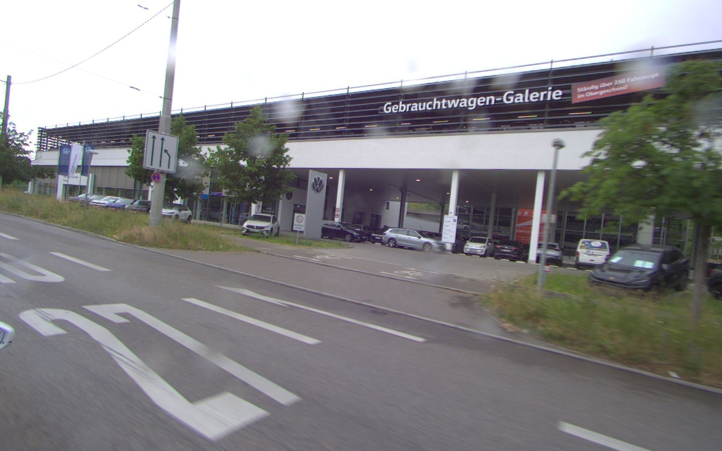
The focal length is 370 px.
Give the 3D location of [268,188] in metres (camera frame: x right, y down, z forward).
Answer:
(-6.84, -3.26, 26.97)

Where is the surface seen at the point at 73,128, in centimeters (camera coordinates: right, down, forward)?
(-4903, -1744, 6285)

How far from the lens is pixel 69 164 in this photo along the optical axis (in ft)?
165

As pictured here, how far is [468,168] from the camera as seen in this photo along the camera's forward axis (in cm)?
2679

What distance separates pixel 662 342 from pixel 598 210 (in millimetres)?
2379

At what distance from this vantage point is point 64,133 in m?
66.5

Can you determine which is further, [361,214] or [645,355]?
[361,214]

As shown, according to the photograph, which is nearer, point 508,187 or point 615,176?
point 615,176

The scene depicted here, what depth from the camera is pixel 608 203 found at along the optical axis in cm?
680

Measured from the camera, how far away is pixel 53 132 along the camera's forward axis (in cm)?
6574

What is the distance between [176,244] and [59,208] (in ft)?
38.3

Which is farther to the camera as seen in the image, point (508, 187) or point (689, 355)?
point (508, 187)

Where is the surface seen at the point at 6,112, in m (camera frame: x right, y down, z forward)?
(-33.88, -11.30, 35.34)

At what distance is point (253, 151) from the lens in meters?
25.9

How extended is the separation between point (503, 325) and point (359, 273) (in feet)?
18.3

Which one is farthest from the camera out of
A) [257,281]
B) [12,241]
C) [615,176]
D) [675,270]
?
[675,270]

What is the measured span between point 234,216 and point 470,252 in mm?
25054

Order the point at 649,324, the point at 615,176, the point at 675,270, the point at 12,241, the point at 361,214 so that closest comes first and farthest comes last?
the point at 649,324 → the point at 615,176 → the point at 12,241 → the point at 675,270 → the point at 361,214

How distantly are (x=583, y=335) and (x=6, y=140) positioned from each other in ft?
139

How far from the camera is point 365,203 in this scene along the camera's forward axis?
5593 centimetres

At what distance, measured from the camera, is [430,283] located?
1173cm

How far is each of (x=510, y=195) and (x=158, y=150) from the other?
3294 centimetres

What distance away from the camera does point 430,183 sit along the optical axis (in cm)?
3637
